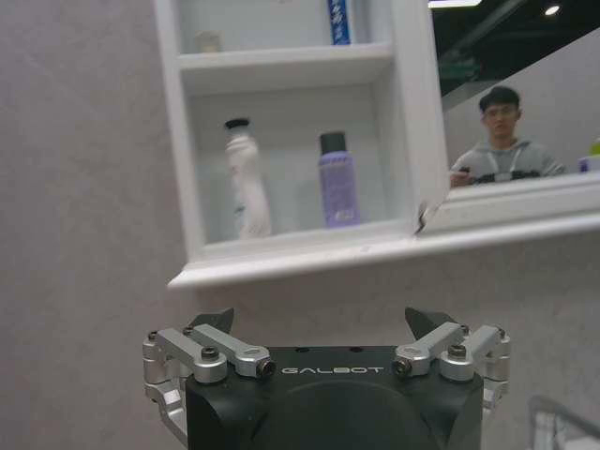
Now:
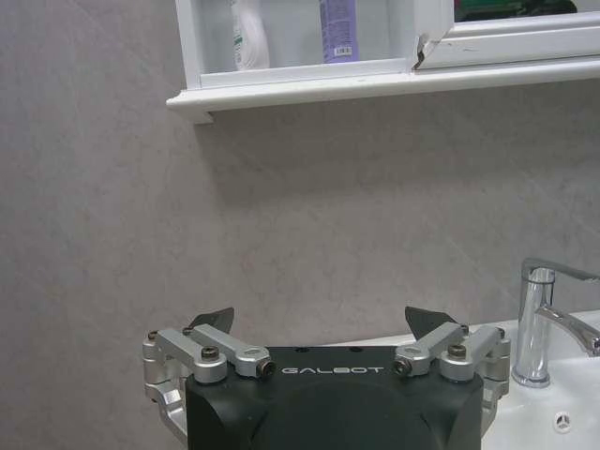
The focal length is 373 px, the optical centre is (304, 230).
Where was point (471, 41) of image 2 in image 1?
[467, 207]
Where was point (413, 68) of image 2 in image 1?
[415, 234]
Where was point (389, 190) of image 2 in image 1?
[390, 329]
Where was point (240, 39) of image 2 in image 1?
[242, 208]
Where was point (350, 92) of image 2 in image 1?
[355, 261]
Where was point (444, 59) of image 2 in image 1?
[444, 224]
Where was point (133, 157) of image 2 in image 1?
[125, 310]
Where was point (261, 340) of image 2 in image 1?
out of view
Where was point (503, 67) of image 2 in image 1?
[499, 228]
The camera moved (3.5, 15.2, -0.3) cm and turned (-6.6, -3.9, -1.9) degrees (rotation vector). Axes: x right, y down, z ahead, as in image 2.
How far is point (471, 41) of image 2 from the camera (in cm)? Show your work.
Match in image 1: (467, 207)
Lens distortion: small
Without the rotation = (467, 207) rotated by (6.6, 3.9, 1.9) degrees = (502, 168)
Shift in y = 168 − 41 = 127 px
Pixels from centre = 168 − 230 = -62 px
Depth = (focal length × move down − pixels from centre × move ahead) / shift = (373 × 15.2 − (-62) × (-0.3)) / 127 = (5669.6 − 18.6) / 127 = 5651 / 127 = 44.5 cm
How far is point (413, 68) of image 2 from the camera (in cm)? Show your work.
Match in image 1: (415, 234)
Lens distortion: small
Without the rotation = (415, 234) rotated by (6.6, 3.9, 1.9) degrees = (444, 195)
Shift in y = 195 − 68 = 127 px
Pixels from centre = 195 − 230 = -35 px
Depth = (focal length × move down − pixels from centre × move ahead) / shift = (373 × 15.2 − (-35) × (-0.3)) / 127 = (5669.6 − 10.5) / 127 = 5659.1 / 127 = 44.6 cm
